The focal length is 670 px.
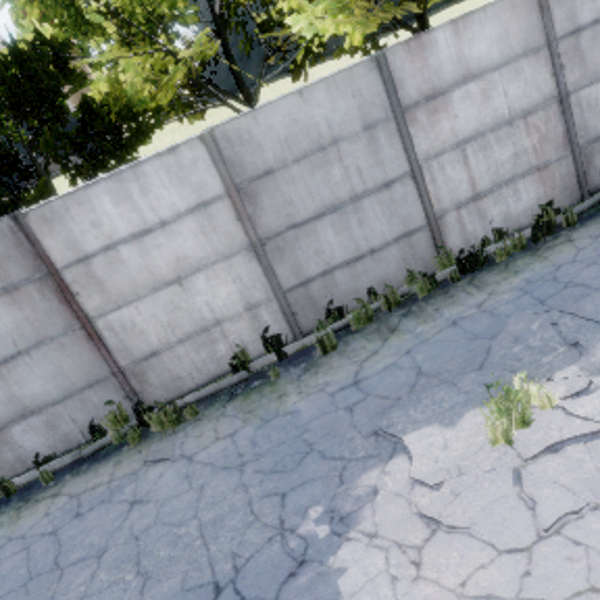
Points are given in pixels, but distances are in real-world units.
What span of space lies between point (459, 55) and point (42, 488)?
9439 mm

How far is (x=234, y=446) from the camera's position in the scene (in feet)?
30.3

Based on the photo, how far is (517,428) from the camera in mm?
7116

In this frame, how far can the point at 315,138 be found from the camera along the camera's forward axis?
10.5 meters

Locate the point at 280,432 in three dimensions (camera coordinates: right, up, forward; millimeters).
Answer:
(-249, -1841, 9096)

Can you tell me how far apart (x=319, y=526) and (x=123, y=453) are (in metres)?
4.48

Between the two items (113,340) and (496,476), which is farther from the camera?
(113,340)

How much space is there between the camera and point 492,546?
19.0 feet

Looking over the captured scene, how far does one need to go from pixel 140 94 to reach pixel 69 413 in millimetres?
8169

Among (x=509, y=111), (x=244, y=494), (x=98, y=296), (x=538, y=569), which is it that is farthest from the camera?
(x=509, y=111)

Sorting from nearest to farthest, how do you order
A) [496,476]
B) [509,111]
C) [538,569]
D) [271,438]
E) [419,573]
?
[538,569] < [419,573] < [496,476] < [271,438] < [509,111]

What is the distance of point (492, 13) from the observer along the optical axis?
1071cm

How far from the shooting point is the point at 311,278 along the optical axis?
11.3 meters

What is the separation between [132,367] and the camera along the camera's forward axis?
36.1 ft

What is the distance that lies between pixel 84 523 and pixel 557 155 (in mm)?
9647

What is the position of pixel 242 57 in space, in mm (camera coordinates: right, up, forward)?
(-5840, 25765, 74525)

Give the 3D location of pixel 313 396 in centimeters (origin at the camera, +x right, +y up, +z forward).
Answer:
(22, -143, 959)

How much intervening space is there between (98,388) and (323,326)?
382 cm

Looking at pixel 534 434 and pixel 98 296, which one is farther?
pixel 98 296

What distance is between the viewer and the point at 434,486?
6.84m

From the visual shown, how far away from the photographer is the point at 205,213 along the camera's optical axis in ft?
34.3

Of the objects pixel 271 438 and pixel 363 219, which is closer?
pixel 271 438

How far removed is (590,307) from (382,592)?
4921mm
